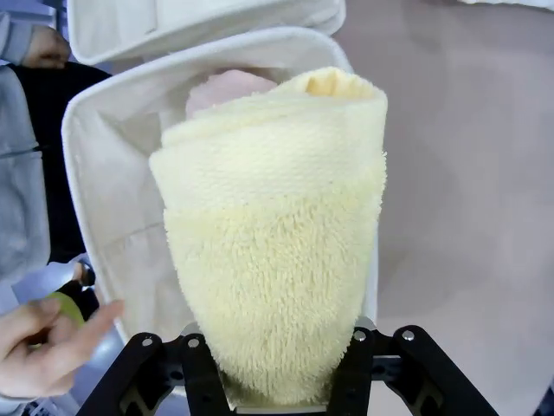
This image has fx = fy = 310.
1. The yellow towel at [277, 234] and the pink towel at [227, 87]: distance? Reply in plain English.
Around 0.184 metres.
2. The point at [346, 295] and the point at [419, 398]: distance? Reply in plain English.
Around 0.051 metres.
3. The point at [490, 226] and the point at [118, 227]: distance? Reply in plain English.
Around 0.368 metres.
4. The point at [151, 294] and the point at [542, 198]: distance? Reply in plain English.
Around 0.431 metres.
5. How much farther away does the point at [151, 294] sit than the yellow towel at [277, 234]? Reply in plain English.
The point at [151, 294] is farther by 0.217 metres.
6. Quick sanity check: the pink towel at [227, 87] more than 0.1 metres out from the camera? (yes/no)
yes
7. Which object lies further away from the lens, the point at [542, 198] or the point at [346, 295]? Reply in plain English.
The point at [542, 198] lies farther out.
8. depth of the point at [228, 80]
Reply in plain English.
Somewhere near 0.231 metres.
